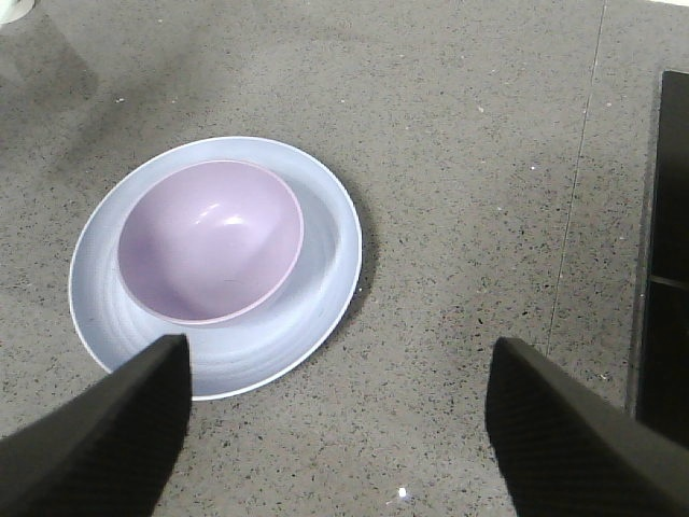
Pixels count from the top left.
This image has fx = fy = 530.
the small round lavender plastic bowl lateral displacement: left: 10.2 cm
end effector to the small round lavender plastic bowl axial: 29.4 cm
